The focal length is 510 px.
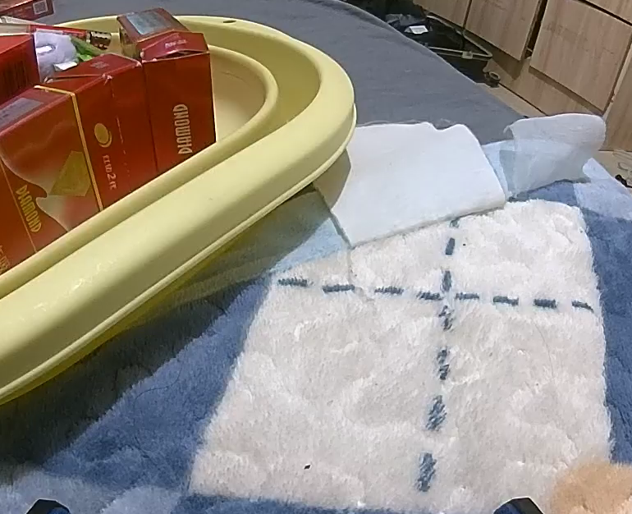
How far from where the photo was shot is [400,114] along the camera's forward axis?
259 millimetres

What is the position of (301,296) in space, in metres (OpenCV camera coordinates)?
(-0.004, 0.011, 0.139)

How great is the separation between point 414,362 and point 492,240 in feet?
0.204

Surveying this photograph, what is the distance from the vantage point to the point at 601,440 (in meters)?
0.109

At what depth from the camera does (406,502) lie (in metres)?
0.097

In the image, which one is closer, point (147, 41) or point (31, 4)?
point (147, 41)

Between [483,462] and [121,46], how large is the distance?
18.3cm

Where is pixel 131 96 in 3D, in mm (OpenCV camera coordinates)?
(-59, -56, 156)

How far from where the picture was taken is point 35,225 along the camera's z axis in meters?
0.144

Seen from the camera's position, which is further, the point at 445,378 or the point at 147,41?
the point at 147,41

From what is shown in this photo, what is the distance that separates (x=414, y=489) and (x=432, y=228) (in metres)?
0.090

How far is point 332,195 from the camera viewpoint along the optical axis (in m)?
0.173

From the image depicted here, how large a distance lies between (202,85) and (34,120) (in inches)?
2.43

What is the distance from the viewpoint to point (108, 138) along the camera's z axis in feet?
0.508

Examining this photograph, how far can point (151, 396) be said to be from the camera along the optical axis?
111 millimetres

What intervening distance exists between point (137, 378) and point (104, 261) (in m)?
0.030

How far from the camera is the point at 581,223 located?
17.8 centimetres

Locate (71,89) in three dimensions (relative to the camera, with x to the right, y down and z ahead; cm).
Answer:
(-7.3, -5.5, 13.9)

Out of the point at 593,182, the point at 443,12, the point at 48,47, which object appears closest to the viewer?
the point at 48,47

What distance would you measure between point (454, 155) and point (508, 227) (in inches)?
1.61

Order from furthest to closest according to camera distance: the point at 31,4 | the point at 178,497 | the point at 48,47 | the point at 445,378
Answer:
the point at 31,4 > the point at 48,47 > the point at 445,378 > the point at 178,497

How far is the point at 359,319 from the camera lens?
13.4cm

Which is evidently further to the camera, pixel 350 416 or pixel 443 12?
pixel 443 12
